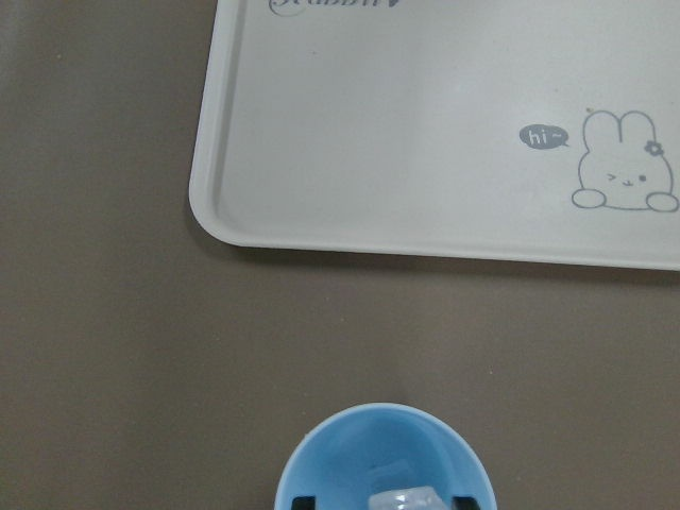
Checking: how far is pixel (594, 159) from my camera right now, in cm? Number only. 28.5
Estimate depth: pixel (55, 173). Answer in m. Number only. 0.297
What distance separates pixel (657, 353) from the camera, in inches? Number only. 10.2
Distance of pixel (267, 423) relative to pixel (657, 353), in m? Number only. 0.208
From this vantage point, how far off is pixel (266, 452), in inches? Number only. 10.0
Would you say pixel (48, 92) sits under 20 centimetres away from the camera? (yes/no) No
